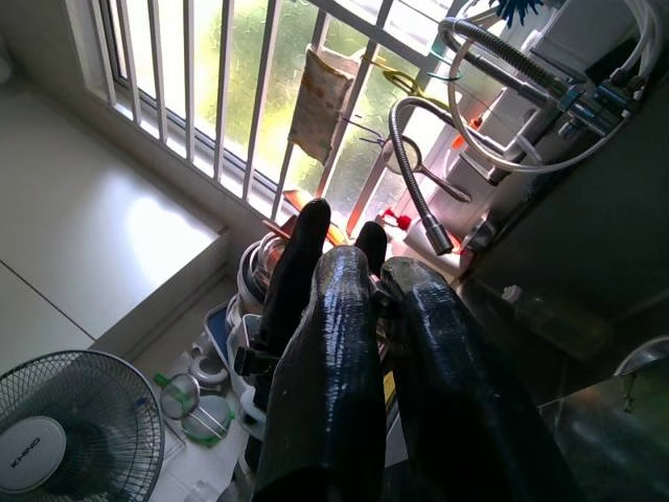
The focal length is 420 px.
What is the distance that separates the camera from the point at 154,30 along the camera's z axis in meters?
0.97

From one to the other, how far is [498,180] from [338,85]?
1.135ft

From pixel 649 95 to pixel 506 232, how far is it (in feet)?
0.90

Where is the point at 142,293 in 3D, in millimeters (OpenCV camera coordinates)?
(-508, 138, 1080)

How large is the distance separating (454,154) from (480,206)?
108 mm

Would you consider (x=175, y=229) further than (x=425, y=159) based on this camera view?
Yes

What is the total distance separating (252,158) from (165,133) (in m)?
0.32

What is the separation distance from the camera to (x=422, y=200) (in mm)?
524

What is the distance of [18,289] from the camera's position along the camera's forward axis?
1.00 meters

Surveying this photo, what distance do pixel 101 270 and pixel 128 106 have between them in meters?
0.50

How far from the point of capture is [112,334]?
1.04 m

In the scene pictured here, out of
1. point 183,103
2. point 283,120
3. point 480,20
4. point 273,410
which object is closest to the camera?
point 273,410

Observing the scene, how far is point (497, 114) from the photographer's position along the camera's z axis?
24.06 inches

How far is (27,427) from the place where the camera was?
0.72 m

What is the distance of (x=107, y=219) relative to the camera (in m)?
1.16

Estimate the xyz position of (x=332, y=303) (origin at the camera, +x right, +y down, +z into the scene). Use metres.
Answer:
(0.000, 0.011, 0.069)

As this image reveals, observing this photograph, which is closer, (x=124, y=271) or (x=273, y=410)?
(x=273, y=410)

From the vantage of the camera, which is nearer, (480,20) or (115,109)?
(480,20)

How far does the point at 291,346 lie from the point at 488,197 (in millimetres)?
732

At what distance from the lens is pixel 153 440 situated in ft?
2.42

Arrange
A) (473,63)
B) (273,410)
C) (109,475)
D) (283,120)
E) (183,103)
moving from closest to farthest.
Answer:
(273,410), (473,63), (109,475), (283,120), (183,103)

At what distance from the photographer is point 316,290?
0.08m

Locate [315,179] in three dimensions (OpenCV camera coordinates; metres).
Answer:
(-0.045, -0.152, 0.997)
